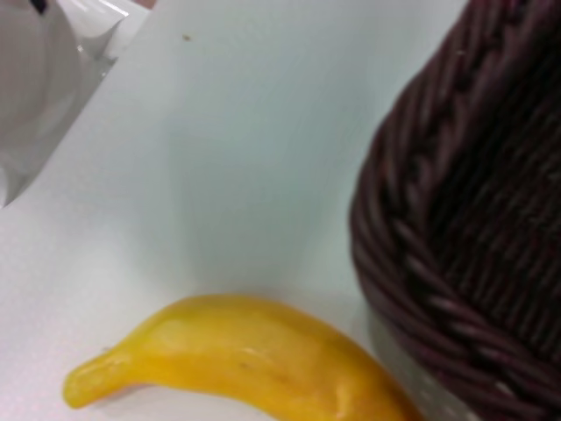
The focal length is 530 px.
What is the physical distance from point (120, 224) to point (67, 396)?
0.071 m

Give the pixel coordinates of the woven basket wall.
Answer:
(465, 219)

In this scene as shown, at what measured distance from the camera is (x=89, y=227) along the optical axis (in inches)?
9.14

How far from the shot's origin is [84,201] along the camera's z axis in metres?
0.235

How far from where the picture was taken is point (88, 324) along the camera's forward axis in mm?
224

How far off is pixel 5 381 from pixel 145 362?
0.069 m

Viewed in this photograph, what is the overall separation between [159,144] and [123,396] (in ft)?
0.354

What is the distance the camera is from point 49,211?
23.4cm

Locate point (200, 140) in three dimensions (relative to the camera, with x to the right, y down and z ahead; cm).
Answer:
(-3.9, -3.2, 24.0)

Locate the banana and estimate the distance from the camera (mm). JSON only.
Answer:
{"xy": [254, 360], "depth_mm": 186}

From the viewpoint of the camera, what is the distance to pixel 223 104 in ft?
0.798

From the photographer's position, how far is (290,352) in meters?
0.188

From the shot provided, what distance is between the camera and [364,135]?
24.2cm

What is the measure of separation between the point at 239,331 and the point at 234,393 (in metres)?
0.022

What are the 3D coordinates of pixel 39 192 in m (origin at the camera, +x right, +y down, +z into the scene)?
(-0.109, -0.008, 0.235)

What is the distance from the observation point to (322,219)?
0.236 metres
